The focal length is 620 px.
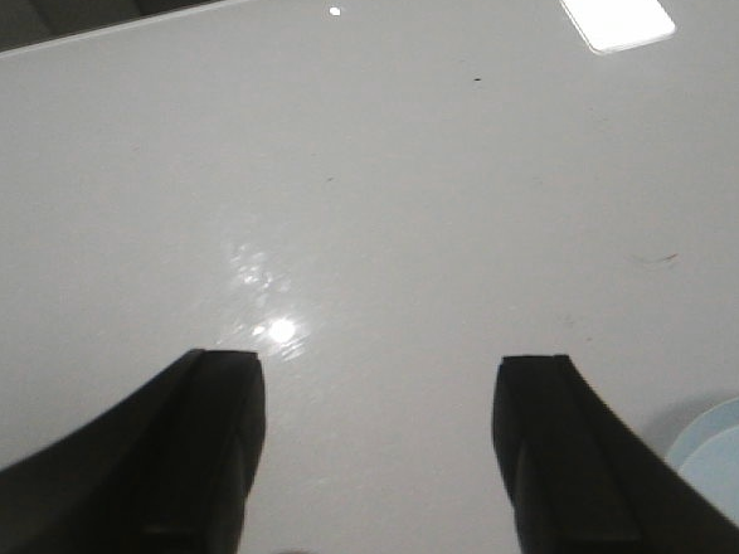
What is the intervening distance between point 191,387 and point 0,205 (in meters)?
0.497

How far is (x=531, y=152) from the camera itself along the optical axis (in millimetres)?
499

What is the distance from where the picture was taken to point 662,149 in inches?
19.30

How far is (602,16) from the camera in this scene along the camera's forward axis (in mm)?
570

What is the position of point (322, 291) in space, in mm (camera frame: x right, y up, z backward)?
(-34, -10, -451)

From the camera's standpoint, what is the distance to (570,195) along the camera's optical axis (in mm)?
475

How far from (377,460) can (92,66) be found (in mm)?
455

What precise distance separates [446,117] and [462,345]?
0.689ft

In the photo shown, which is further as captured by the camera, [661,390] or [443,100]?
[443,100]

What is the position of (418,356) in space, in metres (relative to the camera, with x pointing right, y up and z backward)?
(0.033, -0.054, -0.421)

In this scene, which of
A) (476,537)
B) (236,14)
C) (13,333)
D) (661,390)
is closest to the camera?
(476,537)

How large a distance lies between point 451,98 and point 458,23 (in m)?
0.098

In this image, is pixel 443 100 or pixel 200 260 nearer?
pixel 200 260

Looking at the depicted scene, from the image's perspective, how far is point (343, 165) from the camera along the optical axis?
0.507 m

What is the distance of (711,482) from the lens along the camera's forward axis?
367mm

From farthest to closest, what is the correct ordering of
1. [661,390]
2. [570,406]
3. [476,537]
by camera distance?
[661,390] → [476,537] → [570,406]

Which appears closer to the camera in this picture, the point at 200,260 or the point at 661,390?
the point at 661,390

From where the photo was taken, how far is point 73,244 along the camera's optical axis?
0.488 meters

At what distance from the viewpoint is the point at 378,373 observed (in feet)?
1.371

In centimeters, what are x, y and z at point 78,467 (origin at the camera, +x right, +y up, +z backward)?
(-3.6, -2.3, -7.8)

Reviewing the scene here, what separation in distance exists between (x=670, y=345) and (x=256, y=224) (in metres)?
0.310

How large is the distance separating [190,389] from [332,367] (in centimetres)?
32.2

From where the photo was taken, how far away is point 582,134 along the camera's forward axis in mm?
504
